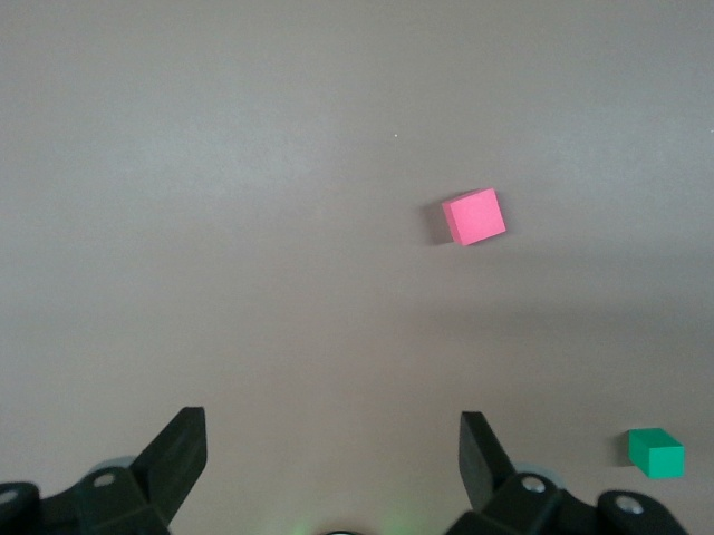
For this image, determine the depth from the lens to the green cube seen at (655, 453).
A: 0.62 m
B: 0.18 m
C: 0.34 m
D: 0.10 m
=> A
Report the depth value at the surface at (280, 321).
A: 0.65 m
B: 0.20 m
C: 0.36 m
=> A
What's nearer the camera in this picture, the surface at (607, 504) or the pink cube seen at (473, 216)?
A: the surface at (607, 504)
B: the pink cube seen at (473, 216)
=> A
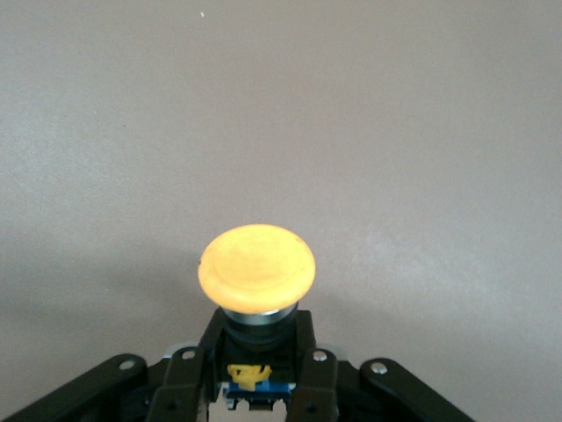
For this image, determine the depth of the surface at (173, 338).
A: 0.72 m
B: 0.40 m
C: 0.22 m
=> C
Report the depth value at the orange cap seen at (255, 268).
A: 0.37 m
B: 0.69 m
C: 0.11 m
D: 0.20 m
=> C
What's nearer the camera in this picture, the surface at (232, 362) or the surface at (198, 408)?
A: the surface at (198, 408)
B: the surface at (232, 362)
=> A
